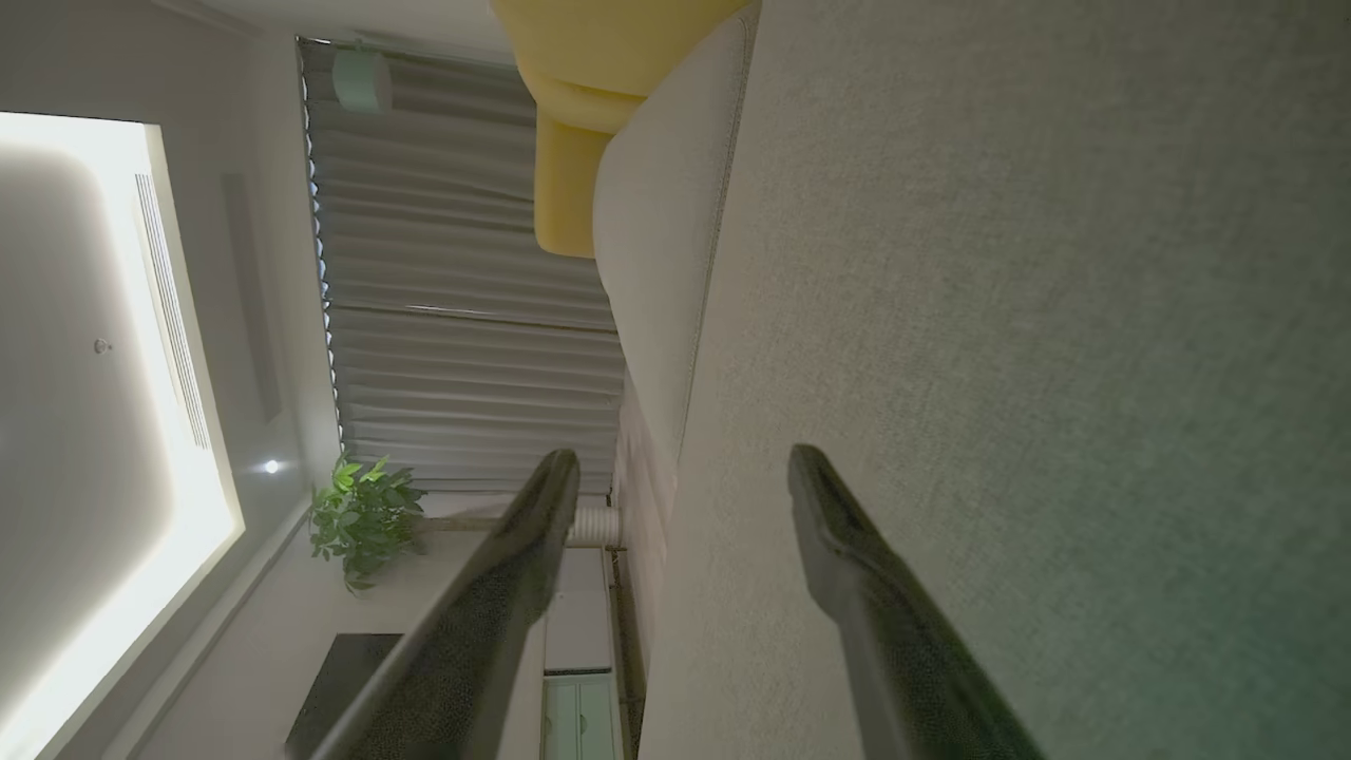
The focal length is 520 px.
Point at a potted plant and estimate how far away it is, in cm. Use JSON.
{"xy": [363, 508], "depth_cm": 316.3}
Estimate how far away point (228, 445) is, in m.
3.034
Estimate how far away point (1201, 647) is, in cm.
8.7
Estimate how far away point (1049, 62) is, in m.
0.116
